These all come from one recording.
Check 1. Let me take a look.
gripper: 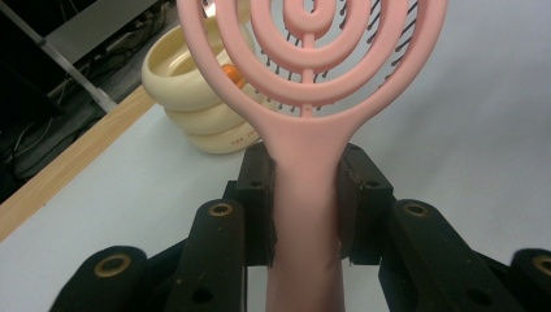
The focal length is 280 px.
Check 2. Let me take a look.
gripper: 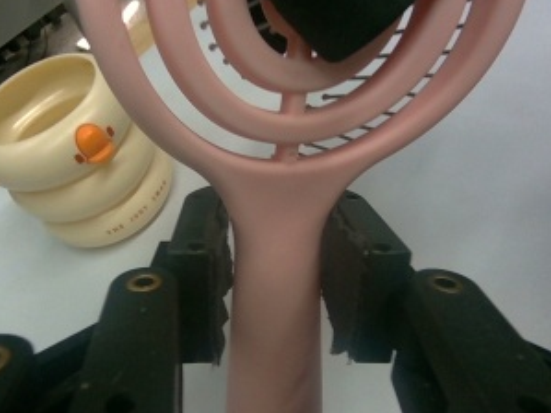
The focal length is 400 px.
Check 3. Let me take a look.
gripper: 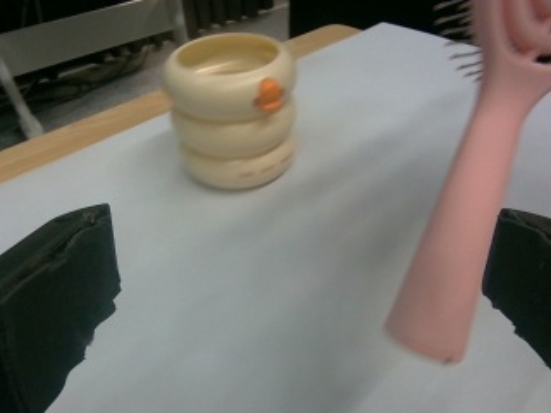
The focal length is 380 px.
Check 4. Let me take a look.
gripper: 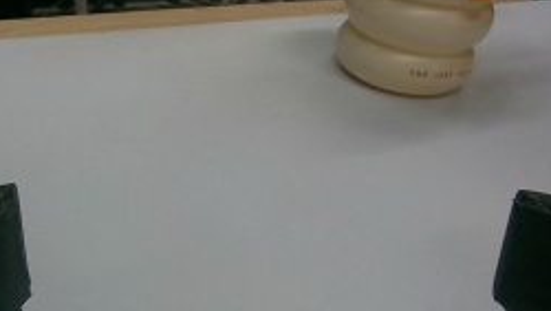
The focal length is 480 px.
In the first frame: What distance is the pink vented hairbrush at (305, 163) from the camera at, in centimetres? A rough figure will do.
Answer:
roughly 8cm
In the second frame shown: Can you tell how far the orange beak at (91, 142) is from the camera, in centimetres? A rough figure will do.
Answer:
roughly 20cm
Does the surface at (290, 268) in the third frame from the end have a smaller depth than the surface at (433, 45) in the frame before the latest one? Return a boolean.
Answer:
true
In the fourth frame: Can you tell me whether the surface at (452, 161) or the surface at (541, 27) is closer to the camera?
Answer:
the surface at (452, 161)
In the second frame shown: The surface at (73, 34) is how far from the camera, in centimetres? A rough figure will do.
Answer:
roughly 182cm
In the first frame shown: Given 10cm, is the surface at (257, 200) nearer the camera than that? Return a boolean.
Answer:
true
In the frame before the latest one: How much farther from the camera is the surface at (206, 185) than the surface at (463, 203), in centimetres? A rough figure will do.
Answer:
roughly 18cm
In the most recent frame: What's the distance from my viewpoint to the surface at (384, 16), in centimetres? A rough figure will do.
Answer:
roughly 34cm
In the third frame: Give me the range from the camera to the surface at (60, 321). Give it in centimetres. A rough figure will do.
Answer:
roughly 7cm
